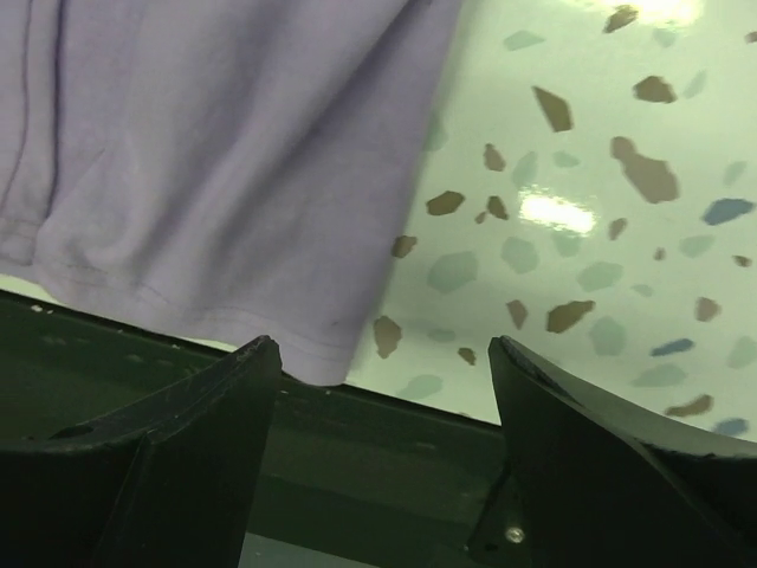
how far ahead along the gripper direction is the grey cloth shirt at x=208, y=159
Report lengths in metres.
0.060 m
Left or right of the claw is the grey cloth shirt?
left
